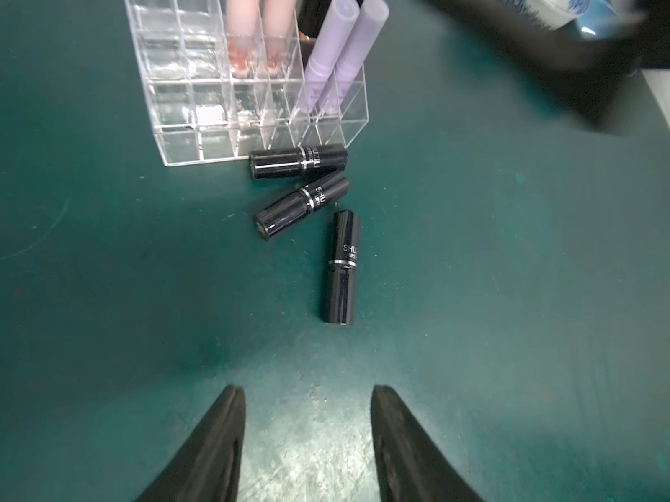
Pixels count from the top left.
| the point at (x=207, y=274) or the point at (x=480, y=343) in front | The point at (x=207, y=274) |
| the point at (x=122, y=226) distance from viewpoint | 161 mm |
| proximity winner the point at (x=204, y=165) vs the point at (x=587, y=412) | The point at (x=204, y=165) |
| the point at (x=196, y=258) depth from viewpoint | 174 mm |
| depth reading for the point at (x=592, y=422) | 280 mm |
| Distance (the point at (x=480, y=343), the point at (x=207, y=274)) | 223 mm |
| the point at (x=204, y=165) / the point at (x=122, y=226) distance | 64 mm |
